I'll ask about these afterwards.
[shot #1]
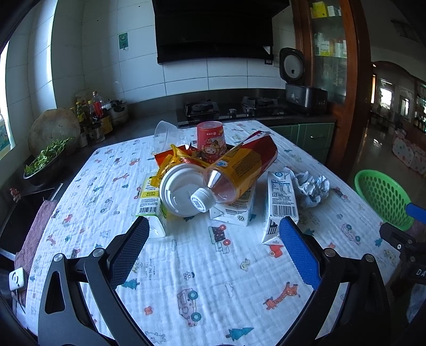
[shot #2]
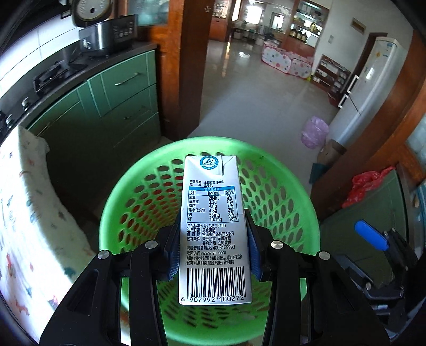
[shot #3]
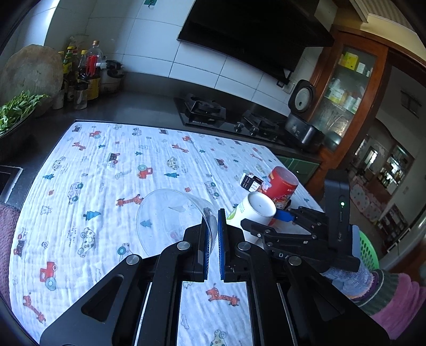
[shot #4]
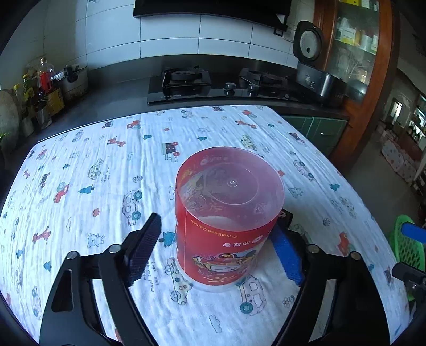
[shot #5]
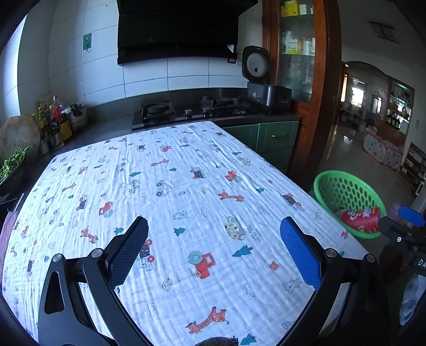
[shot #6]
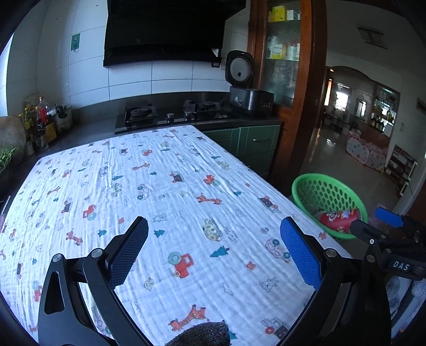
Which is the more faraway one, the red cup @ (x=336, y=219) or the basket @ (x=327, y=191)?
basket
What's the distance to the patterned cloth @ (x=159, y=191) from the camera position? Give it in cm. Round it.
34
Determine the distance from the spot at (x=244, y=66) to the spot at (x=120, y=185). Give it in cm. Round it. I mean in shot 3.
112
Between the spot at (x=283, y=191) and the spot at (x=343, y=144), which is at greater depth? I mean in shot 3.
spot at (x=343, y=144)
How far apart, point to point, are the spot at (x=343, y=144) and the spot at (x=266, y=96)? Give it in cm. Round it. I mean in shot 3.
74
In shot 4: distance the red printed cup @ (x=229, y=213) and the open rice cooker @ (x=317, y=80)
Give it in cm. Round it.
93
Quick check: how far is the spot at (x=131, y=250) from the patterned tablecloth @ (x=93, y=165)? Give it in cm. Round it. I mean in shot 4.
24
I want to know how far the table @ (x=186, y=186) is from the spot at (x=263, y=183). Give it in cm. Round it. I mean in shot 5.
17
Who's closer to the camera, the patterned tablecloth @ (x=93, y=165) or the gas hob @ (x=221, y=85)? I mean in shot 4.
patterned tablecloth
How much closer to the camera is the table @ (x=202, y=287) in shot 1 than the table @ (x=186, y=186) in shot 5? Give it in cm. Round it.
17
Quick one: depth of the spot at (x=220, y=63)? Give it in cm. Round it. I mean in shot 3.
92
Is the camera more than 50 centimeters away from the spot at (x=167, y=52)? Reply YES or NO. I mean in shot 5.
YES.
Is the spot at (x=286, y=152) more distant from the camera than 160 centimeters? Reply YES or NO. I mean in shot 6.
NO.
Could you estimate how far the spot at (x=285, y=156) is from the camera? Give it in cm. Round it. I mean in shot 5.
118
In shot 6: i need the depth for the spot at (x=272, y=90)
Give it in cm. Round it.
120
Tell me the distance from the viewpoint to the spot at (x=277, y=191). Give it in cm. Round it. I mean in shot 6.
37
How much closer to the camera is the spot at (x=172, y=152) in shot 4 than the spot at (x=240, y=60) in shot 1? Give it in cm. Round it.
80
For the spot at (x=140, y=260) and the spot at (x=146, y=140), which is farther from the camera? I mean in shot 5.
spot at (x=146, y=140)
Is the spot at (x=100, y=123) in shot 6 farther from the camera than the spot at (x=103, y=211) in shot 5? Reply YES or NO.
YES.
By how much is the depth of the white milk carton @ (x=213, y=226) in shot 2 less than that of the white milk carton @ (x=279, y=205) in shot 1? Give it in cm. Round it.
11
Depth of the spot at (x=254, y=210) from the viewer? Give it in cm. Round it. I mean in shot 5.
29
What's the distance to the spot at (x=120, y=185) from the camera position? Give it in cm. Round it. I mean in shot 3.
28
